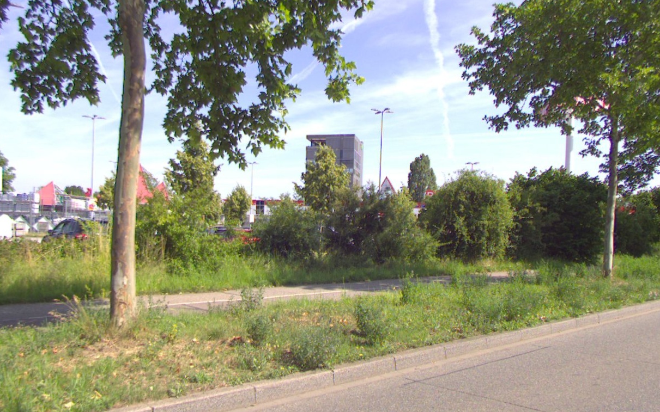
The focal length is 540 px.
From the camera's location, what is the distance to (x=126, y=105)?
19.0ft

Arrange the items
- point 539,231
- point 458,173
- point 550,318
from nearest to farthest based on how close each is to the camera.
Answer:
point 550,318, point 458,173, point 539,231

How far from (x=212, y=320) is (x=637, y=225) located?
36.3 metres

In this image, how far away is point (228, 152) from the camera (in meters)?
8.77

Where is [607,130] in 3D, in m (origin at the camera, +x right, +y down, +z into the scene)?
(7.99, -2.06, 16.34)

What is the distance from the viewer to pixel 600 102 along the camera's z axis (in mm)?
19231

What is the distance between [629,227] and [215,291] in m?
31.8

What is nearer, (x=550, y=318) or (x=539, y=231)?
(x=550, y=318)

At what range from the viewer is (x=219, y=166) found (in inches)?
913

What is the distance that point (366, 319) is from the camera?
6.99m

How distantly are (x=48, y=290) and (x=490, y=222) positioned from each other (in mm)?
17440

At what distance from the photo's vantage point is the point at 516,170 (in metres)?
32.4

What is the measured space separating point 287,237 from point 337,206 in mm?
3143

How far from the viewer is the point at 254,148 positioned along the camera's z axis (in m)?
8.86

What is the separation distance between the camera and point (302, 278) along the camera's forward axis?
52.3 ft

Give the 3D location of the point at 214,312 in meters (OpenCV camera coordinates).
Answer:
(-1.84, 1.63, 8.42)

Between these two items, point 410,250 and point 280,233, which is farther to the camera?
point 410,250

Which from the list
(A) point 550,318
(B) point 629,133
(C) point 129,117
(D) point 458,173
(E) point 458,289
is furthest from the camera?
(D) point 458,173

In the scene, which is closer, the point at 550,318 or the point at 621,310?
the point at 550,318

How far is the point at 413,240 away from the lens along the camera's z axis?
22185mm

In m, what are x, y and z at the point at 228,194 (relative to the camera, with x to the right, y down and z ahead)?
(-9.88, -1.09, 52.25)

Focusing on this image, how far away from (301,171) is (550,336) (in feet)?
71.6

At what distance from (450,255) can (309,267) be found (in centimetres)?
835
